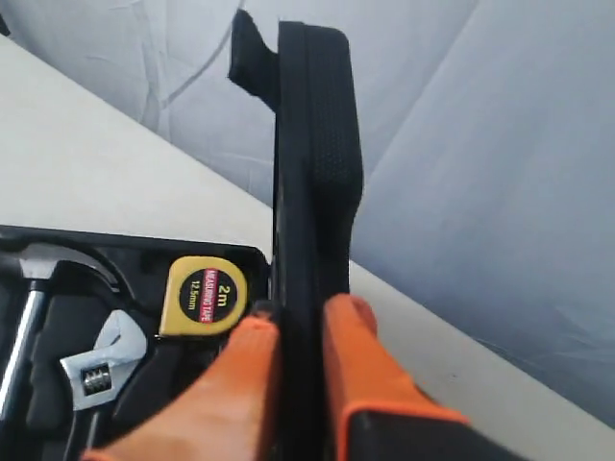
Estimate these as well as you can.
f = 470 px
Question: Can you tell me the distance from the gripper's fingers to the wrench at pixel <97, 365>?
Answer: Distance is 0.23 m.

